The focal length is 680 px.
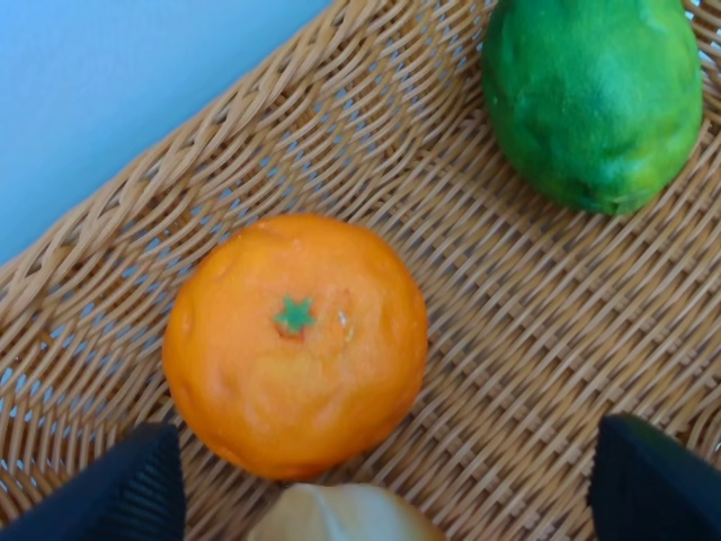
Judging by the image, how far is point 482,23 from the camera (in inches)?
10.28

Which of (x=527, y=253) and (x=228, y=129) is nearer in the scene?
(x=228, y=129)

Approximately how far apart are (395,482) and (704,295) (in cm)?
13.0

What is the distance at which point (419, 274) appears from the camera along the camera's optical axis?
0.260 metres

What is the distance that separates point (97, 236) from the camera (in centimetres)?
21.0

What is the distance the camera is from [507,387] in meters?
0.245

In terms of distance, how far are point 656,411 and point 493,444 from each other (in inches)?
2.22

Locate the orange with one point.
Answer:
(295, 345)

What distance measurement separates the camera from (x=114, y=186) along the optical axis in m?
0.207

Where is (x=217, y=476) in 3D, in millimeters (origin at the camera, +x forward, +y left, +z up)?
(242, 49, -73)

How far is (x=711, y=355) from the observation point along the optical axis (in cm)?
24.2

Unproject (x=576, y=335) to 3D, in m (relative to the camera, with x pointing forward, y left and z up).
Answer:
(0.249, -0.079, -0.024)

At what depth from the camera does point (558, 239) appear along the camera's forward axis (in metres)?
0.261

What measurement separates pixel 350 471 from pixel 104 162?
5.84 inches

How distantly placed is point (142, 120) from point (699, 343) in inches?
8.69

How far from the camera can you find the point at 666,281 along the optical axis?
0.824ft
